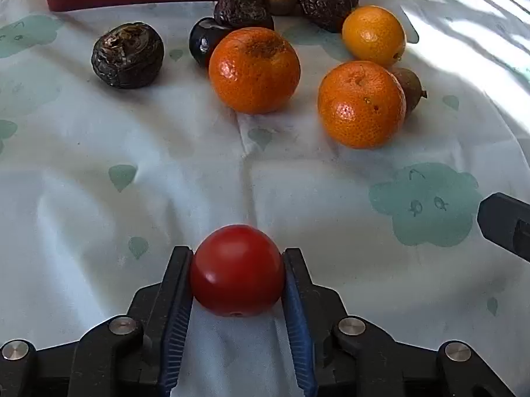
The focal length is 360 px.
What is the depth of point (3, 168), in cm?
14.3
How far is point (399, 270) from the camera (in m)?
0.131
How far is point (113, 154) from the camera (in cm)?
15.2
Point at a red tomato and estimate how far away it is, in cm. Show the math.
Pixel: (238, 275)
Edges: (190, 270), (283, 270)
Apparent size = 283 − 190 = 93 px
Actual size ≈ 2.8 cm
Distance from the camera = focal length × actual size / apparent size = 360 × 2.8 / 93 = 10.8 cm
